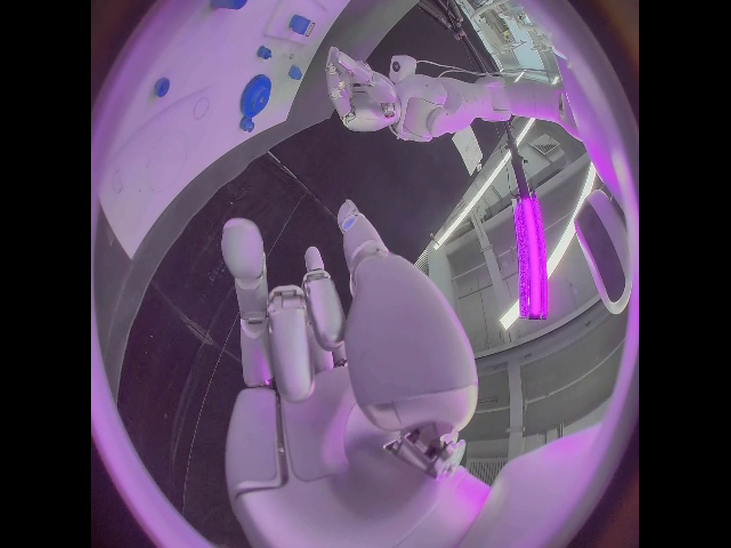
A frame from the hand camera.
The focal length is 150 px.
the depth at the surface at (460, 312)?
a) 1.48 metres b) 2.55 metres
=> b
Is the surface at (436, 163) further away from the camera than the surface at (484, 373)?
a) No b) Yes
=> a
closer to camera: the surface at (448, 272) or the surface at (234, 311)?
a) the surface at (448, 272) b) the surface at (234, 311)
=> b
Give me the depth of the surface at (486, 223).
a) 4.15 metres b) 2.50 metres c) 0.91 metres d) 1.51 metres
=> b
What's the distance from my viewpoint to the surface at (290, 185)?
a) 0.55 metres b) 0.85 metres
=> b
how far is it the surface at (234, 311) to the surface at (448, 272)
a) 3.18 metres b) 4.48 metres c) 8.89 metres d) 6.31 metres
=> a
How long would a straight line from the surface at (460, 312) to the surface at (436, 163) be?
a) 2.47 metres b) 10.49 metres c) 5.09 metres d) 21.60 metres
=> a
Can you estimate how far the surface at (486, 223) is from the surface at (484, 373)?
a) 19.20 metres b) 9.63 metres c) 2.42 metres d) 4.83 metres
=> c
